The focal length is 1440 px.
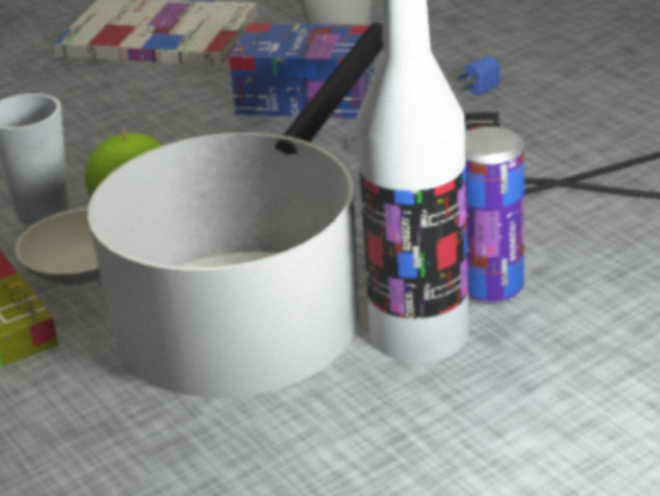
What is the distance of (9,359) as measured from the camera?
1.115 metres

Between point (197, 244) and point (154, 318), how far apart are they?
18.1cm

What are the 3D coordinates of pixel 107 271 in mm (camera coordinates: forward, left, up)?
(1054, 162, -17)

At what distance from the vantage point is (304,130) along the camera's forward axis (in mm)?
1163

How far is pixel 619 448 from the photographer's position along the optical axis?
0.988m

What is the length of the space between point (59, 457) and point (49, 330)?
0.441ft

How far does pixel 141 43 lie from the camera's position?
1.574 metres

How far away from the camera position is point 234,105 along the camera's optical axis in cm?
143.9

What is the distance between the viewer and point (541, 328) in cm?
110.8

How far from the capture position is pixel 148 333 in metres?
1.052

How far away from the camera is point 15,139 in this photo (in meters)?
1.233

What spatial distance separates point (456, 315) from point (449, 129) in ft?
0.513

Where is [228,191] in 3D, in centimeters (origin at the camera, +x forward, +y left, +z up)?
(119.2, 8.4, 4.7)
